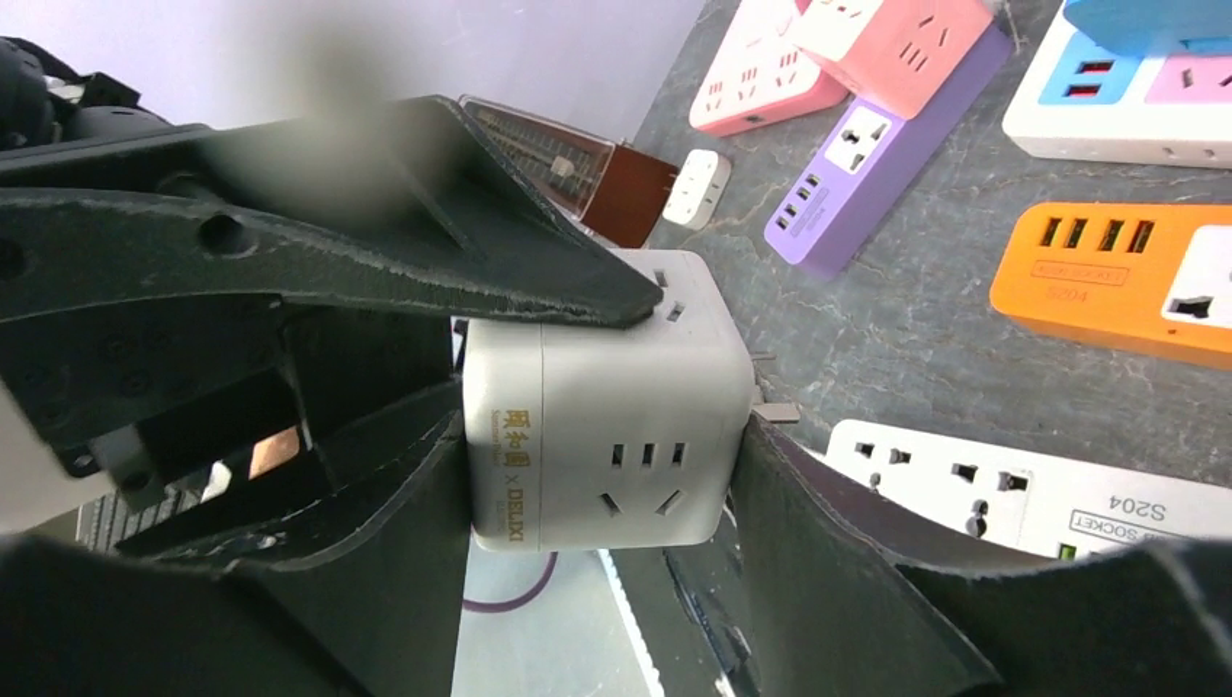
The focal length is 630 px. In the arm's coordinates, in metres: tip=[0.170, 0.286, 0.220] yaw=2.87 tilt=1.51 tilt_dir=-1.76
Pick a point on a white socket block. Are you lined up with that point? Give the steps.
White socket block: pixel (703, 174)
Spot straight below the gripper: (608, 422)
Offset right in the picture ≈ -0.139 m, ignoring height (the point only appears right of the landing spot because of the viewpoint)
Offset up in the picture ≈ 0.340 m
Picture right, in the arm's axes = (cos(yaw), sin(yaw)) = (cos(2.87), sin(2.87)) = (-0.963, 0.268)
Picture up, in the arm's axes = (-sin(yaw), cos(yaw)) = (-0.268, -0.963)
Move = offset right × picture right + offset up × picture up = -0.139 × (-0.963, 0.268) + 0.340 × (-0.268, -0.963) = (0.043, -0.365) m
Goal = tip + move = (0.170, 0.286) + (0.043, -0.365) = (0.213, -0.079) m
Length of the move = √(0.043² + (-0.365)²) = 0.368 m
Lined up (within 0.02 m)? 0.368 ≥ 0.02, so no
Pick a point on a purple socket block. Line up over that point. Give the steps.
Purple socket block: pixel (831, 224)
Spot straight below the gripper: (608, 422)
Offset right in the picture ≈ -0.034 m, ignoring height (the point only appears right of the landing spot because of the viewpoint)
Offset up in the picture ≈ 0.192 m
Picture right, in the arm's axes = (cos(yaw), sin(yaw)) = (cos(2.87), sin(2.87)) = (-0.963, 0.268)
Picture up, in the arm's axes = (-sin(yaw), cos(yaw)) = (-0.268, -0.963)
Move = offset right × picture right + offset up × picture up = -0.034 × (-0.963, 0.268) + 0.192 × (-0.268, -0.963) = (-0.019, -0.194) m
Goal = tip + move = (0.170, 0.286) + (-0.019, -0.194) = (0.151, 0.092) m
Length of the move = √((-0.019)² + (-0.194)²) = 0.195 m
Already lined up (within 0.02 m)? 0.195 ≥ 0.02, so no
